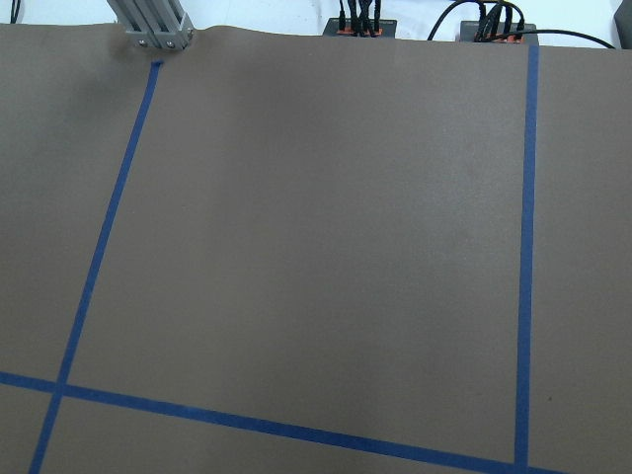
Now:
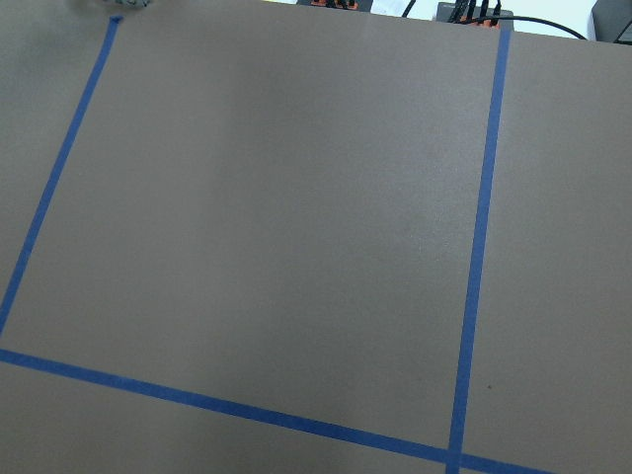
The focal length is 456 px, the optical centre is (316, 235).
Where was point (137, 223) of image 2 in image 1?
[191, 256]
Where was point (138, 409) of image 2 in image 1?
[206, 437]
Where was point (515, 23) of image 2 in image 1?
[540, 36]
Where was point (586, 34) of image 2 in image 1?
[611, 41]
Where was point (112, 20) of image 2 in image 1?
[153, 65]
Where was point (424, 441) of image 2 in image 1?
[489, 457]
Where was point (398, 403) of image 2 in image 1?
[460, 420]
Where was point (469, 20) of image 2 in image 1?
[493, 36]
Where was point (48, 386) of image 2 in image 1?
[118, 419]
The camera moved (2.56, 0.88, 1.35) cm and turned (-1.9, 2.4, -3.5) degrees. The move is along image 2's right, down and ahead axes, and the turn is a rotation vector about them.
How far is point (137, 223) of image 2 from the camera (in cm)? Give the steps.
In image 1: (191, 256)
Lens distortion: small
With the camera's turn undone = (191, 256) rotated by (1.9, -2.4, 3.5) degrees = (170, 233)
Disparity in x = 170 - 137 = 33 px
Pixels from centre = 170 - 316 = -146 px
Depth = (focal length × move right - pixels from centre × move ahead) / disparity = (456 × 2.56 - (-146) × 1.35) / 33 = (1167.36 - (-197.1)) / 33 = 1364.46 / 33 = 41.3 cm
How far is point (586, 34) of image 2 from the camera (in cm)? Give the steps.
In image 1: (611, 41)
Lens distortion: small
With the camera's turn undone = (611, 41) rotated by (1.9, -2.4, 3.5) degrees = (600, 46)
Disparity in x = 600 - 586 = 14 px
Pixels from centre = 600 - 316 = 284 px
Depth = (focal length × move right - pixels from centre × move ahead) / disparity = (456 × 2.56 - 284 × 1.35) / 14 = (1167.36 - 383.4) / 14 = 783.96 / 14 = 56.0 cm
